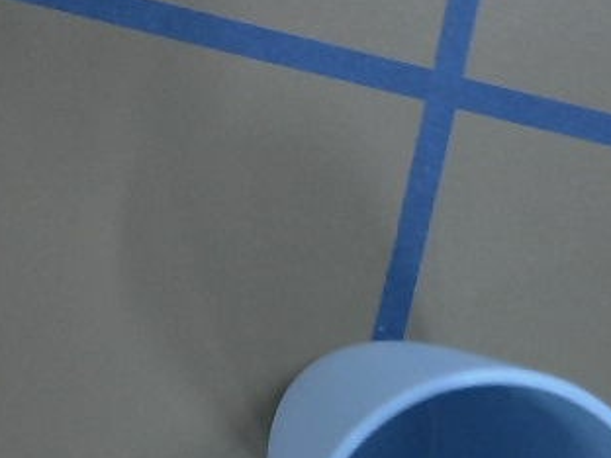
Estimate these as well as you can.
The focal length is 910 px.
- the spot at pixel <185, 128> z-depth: 27.0 centimeters
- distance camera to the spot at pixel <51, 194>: 26.4 centimeters
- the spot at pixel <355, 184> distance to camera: 28.0 centimeters
